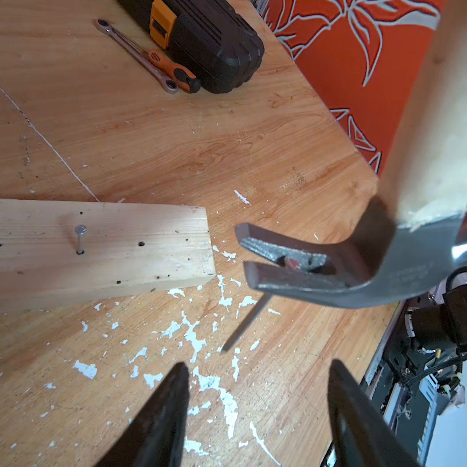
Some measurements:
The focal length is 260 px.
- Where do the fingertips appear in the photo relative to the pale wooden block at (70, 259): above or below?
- In the photo, the fingertips are below the pale wooden block at (70, 259).
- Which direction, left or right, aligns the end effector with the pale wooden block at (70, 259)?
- Hmm, left.
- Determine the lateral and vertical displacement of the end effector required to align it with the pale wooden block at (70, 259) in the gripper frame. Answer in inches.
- Aligning the claw with the pale wooden block at (70, 259) in the tool frame takes 6.1 inches to the left and 1.3 inches down.
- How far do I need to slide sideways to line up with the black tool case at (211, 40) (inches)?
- 2.8 inches to the left to line up with the black tool case at (211, 40).
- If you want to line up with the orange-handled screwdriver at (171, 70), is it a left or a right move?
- Left, I think.
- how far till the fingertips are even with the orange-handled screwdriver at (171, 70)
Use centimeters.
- Estimated 40.0 centimeters.
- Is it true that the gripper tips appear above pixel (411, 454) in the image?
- Yes.
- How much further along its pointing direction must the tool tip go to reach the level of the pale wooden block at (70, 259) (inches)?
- 4.7 inches along the approach axis.
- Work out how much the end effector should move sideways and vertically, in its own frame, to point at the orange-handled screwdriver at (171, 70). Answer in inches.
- The alignment correction needed for the orange-handled screwdriver at (171, 70) in the tool frame is 5.3 inches to the left and 4.2 inches up.
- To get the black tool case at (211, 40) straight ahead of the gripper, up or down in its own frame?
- To aim directly at the black tool case at (211, 40), the end effector must shift, in its own frame, up.
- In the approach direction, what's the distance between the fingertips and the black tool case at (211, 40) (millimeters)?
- 418 millimeters ahead.
